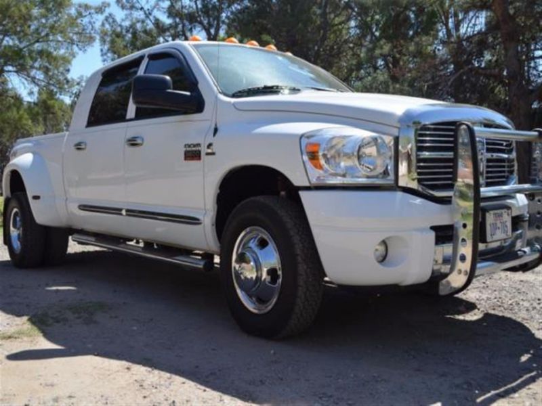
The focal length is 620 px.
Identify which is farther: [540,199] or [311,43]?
[311,43]

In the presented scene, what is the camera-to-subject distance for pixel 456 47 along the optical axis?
48.7 ft

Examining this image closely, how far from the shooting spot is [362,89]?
15742mm

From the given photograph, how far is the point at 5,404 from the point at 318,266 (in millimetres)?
1921

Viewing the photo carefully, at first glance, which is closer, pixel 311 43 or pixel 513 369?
pixel 513 369

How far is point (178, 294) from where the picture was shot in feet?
18.7

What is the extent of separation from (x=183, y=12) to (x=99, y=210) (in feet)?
66.6

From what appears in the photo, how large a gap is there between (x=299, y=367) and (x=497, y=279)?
3.31 metres

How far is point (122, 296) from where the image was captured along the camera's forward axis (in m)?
5.62

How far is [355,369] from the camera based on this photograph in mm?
3715

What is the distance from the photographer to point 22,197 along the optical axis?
716 cm

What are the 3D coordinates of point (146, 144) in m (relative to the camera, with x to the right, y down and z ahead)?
(-1.05, -0.49, 5.21)

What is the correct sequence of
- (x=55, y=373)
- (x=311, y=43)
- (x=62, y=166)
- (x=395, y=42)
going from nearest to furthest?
(x=55, y=373) < (x=62, y=166) < (x=395, y=42) < (x=311, y=43)

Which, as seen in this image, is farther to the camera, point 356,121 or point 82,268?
point 82,268

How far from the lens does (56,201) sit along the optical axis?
6637 millimetres

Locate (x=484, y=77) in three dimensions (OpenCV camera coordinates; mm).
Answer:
(5087, -3000, 14867)

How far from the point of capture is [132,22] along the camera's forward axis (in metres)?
26.5

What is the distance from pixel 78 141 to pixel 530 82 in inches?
452

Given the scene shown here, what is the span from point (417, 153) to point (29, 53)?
19.0 metres

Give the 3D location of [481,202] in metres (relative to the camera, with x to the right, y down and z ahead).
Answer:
(1.39, 0.00, 4.11)

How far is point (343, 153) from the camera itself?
12.2 ft

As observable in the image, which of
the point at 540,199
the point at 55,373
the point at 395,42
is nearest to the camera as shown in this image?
the point at 55,373

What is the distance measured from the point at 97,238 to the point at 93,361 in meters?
2.55
